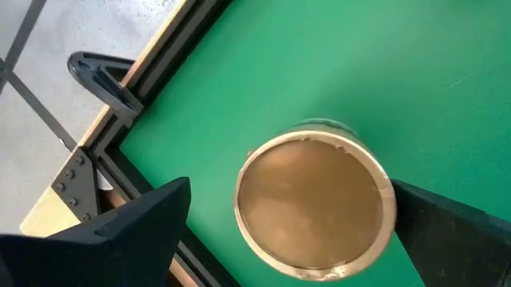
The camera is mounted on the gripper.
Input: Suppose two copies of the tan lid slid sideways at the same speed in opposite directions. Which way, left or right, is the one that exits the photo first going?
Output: Right.
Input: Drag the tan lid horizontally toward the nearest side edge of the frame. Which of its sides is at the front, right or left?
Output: Right.
